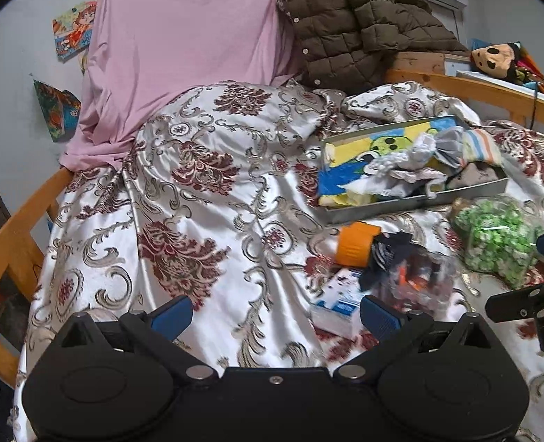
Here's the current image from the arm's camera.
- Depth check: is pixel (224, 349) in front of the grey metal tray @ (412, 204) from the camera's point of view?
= Yes
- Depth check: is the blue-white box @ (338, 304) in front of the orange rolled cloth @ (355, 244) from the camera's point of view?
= Yes
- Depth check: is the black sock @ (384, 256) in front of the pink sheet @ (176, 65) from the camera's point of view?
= Yes
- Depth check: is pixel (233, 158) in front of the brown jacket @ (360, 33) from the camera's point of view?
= Yes
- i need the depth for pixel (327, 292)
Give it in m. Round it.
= 0.28
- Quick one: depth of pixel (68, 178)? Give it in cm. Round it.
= 64
